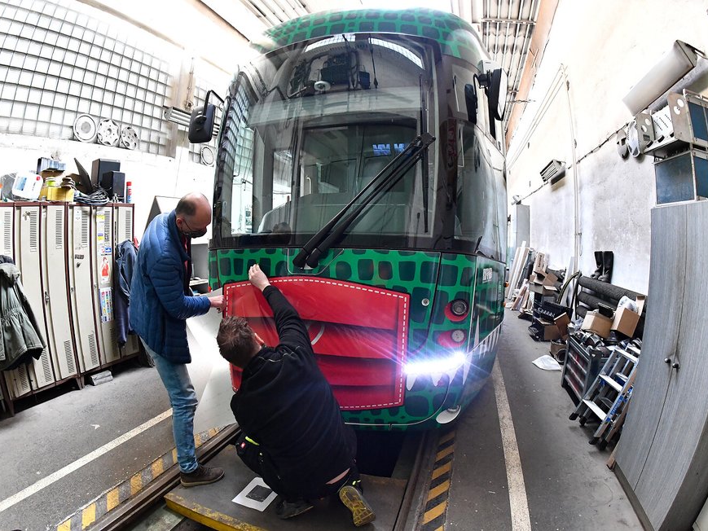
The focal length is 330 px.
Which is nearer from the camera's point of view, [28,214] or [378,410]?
[378,410]

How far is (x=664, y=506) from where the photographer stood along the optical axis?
1.80 meters

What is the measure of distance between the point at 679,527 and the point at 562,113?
320 inches

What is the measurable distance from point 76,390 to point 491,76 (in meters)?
5.63

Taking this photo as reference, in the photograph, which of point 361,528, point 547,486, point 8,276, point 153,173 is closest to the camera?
point 361,528

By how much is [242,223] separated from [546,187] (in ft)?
30.6

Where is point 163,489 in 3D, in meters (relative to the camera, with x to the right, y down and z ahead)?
(-1.26, 1.49, 2.29)

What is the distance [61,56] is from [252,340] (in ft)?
19.4

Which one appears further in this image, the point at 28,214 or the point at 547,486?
the point at 28,214

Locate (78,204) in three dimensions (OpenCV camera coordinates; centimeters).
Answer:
(-341, -75, 433)

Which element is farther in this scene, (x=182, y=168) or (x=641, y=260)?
(x=182, y=168)

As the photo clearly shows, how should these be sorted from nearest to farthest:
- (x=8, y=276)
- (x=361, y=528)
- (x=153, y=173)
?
(x=361, y=528) → (x=8, y=276) → (x=153, y=173)

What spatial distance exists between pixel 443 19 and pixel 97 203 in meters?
4.62

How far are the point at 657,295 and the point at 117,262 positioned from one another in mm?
5881

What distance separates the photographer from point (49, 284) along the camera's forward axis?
163 inches

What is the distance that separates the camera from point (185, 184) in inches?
255

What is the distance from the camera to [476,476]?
2.46 meters

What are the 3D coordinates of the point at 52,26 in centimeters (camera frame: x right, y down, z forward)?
(-419, -334, 488)

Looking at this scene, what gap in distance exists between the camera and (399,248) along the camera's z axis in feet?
6.82

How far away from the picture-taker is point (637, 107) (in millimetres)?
3905

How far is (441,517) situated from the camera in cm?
207

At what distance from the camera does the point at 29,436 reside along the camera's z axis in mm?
3301

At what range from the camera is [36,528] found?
2192 mm
